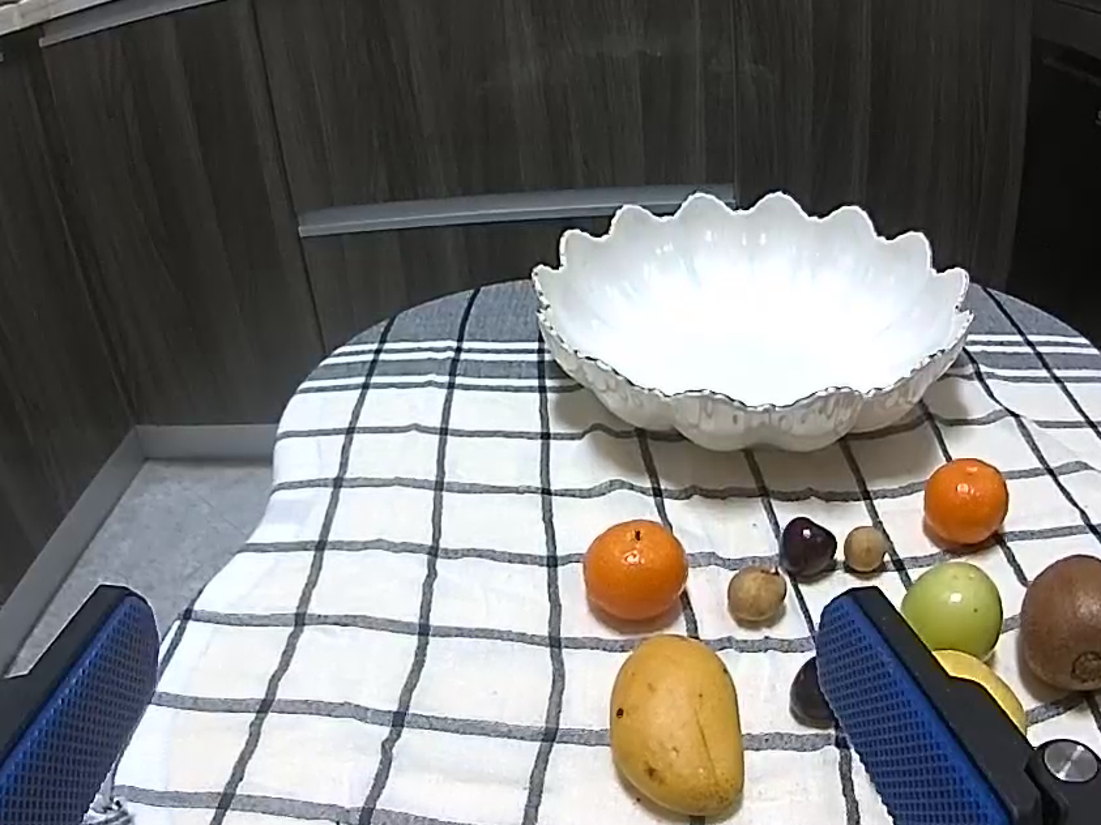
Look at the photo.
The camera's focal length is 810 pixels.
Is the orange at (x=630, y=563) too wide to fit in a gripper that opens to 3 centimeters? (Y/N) Y.
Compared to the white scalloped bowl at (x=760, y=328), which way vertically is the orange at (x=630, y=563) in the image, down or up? Down.
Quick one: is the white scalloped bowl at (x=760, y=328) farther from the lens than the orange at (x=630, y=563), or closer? Farther.
